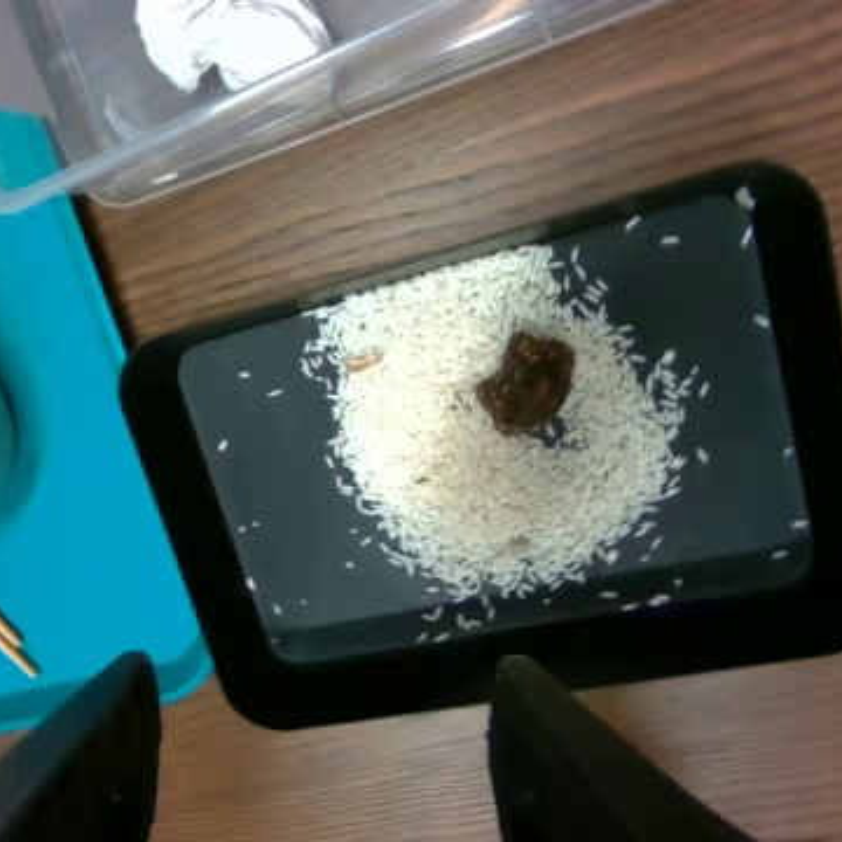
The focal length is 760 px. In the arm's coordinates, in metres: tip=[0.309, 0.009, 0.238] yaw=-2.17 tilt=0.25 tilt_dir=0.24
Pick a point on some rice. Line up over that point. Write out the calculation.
Rice: pixel (506, 511)
Where the gripper would land: (432, 358)
Error right in the picture ≈ 0.034 m
Error up in the picture ≈ -0.066 m
Picture right, in the arm's axes = (cos(yaw), sin(yaw)) = (cos(-2.17), sin(-2.17)) = (-0.564, -0.826)
Picture up, in the arm's axes = (-sin(yaw), cos(yaw)) = (0.826, -0.564)
Move = error right × picture right + error up × picture up = 0.034 × (-0.564, -0.826) + (-0.066) × (0.826, -0.564) = (-0.074, 0.009) m
New position = tip + move = (0.309, 0.009) + (-0.074, 0.009) = (0.235, 0.018) m
Length of the move = √((-0.074)² + 0.009²) = 0.075 m
Lined up before the move (within 0.02 m)? 0.075 ≥ 0.02, so no
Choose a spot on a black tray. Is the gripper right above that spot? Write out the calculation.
Black tray: pixel (773, 592)
Where the gripper would land: (432, 358)
Error right in the picture ≈ 0.147 m
Error up in the picture ≈ -0.093 m
Picture right, in the arm's axes = (cos(yaw), sin(yaw)) = (cos(-2.17), sin(-2.17)) = (-0.564, -0.826)
Picture up, in the arm's axes = (-sin(yaw), cos(yaw)) = (0.826, -0.564)
Move = error right × picture right + error up × picture up = 0.147 × (-0.564, -0.826) + (-0.093) × (0.826, -0.564) = (-0.160, -0.069) m
New position = tip + move = (0.309, 0.009) + (-0.160, -0.069) = (0.149, -0.060) m
Length of the move = √((-0.160)² + (-0.069)²) = 0.174 m
Lined up (within 0.02 m)? 0.174 ≥ 0.02, so no
